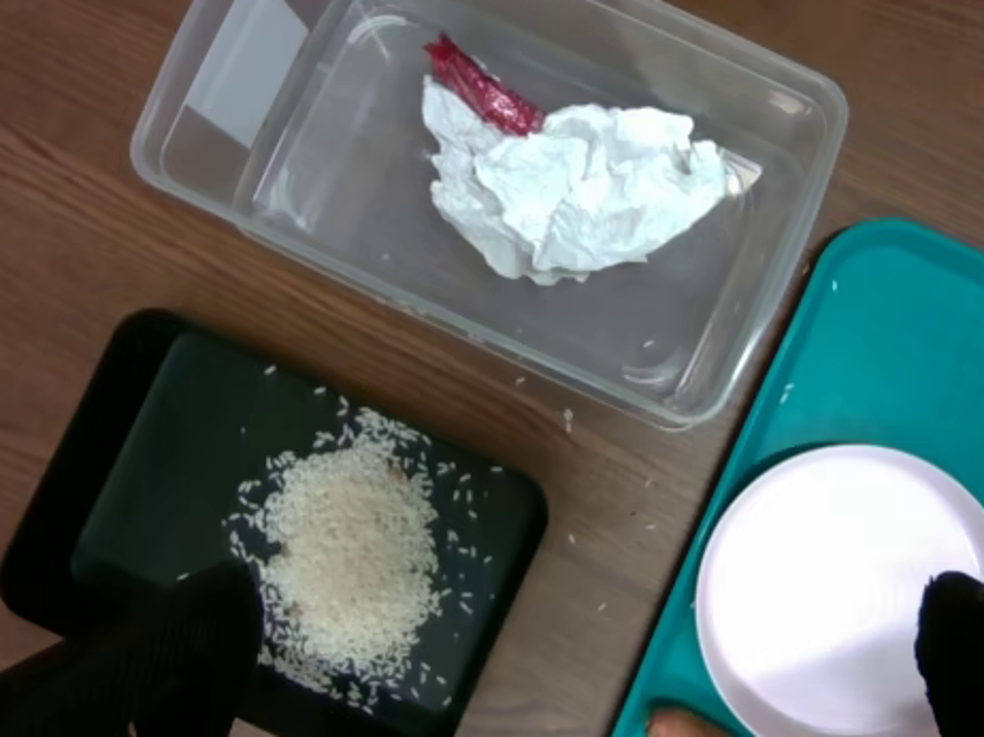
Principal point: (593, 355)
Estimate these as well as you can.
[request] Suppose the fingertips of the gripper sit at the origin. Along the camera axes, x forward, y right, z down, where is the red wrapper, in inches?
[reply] (11.7, -2.1, -6.9)
